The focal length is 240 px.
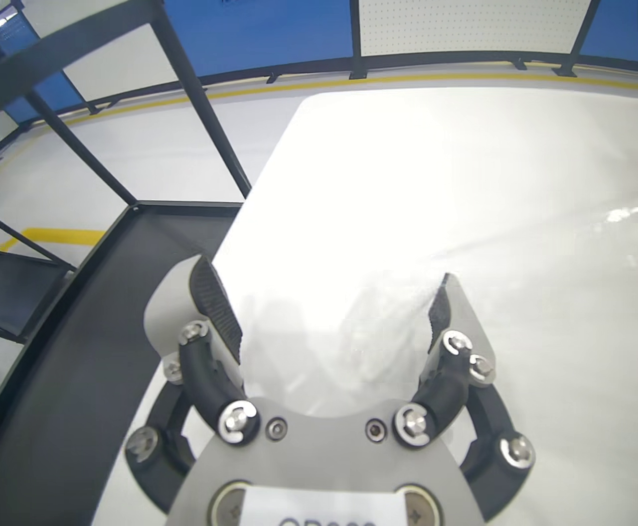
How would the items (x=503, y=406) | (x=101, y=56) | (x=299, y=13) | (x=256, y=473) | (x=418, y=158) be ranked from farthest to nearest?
1. (x=101, y=56)
2. (x=299, y=13)
3. (x=418, y=158)
4. (x=503, y=406)
5. (x=256, y=473)

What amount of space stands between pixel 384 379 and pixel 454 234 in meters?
0.112

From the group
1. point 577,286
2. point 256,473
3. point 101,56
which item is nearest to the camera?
point 256,473

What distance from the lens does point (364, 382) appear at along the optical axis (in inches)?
5.14

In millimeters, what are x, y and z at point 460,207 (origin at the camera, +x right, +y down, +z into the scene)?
(104, -43, 184)

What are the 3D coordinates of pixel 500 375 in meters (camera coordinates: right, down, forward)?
(0.091, 0.060, 0.120)

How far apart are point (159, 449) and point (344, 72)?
2.435 m

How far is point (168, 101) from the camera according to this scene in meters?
2.049

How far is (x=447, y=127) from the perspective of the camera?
24.4 cm

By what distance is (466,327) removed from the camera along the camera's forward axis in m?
0.092

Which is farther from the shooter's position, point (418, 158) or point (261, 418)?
point (418, 158)

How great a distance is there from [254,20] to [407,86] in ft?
3.916

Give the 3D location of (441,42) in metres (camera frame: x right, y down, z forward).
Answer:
(0.802, -1.543, 1.553)

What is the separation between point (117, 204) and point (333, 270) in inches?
65.35

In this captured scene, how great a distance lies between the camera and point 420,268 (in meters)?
0.163

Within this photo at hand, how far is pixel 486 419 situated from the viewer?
0.069 meters

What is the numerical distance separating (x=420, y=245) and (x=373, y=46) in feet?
7.099

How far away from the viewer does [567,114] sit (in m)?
0.231

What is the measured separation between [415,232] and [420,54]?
2182 millimetres

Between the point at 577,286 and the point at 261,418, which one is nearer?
the point at 261,418

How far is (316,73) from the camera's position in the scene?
193.7 cm

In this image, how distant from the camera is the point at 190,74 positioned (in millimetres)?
309

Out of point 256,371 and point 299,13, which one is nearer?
point 256,371
